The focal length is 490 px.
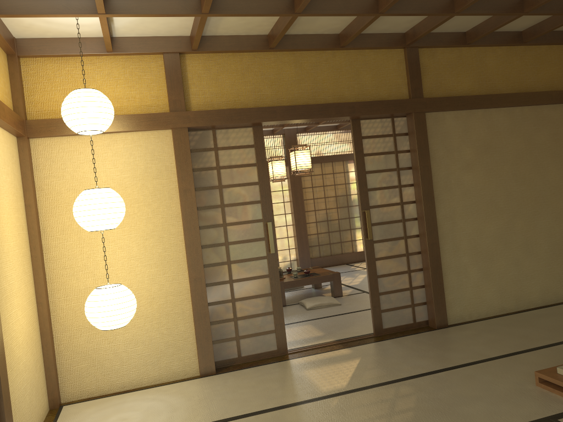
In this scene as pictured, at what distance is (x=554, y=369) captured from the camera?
11.0 ft

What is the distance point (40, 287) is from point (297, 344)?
2.47 metres

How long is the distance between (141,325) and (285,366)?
132cm

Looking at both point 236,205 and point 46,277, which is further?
point 236,205

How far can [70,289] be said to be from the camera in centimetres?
412

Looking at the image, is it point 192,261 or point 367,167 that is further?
point 367,167

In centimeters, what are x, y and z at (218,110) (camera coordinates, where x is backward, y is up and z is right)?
(-441, 91, -57)

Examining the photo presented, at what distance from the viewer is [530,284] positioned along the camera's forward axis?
17.7 feet

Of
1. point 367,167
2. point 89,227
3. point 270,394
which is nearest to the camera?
point 89,227

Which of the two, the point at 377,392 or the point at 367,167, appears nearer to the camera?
the point at 377,392

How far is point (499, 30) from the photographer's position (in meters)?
5.22

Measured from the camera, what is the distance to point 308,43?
4.65 metres

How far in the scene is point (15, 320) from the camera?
330cm

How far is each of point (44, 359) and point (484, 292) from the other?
4.30 m

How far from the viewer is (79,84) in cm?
416

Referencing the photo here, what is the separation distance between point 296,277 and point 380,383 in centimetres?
353

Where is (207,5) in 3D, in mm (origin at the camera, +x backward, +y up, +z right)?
(-3445, 1455, -526)

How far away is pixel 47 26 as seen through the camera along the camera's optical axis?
12.5 feet

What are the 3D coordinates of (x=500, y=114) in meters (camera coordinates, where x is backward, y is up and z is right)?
(-5.32, 1.06, 2.38)

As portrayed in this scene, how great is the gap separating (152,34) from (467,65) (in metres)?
3.25

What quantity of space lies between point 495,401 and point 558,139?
11.7 feet

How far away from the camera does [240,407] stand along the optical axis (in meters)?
3.57

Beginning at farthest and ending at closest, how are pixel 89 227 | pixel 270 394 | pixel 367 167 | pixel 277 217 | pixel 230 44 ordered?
pixel 277 217 → pixel 367 167 → pixel 230 44 → pixel 270 394 → pixel 89 227
